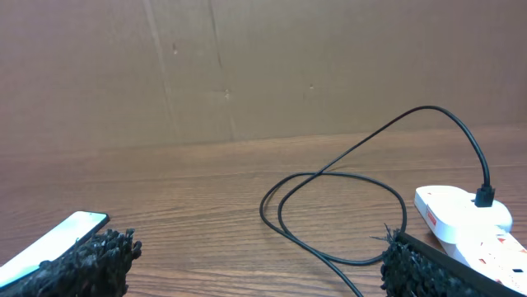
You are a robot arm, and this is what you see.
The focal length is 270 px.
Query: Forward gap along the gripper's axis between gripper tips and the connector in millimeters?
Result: Approximately 166 mm
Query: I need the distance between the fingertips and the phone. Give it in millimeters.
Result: Approximately 422 mm
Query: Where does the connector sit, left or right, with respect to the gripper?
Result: Right
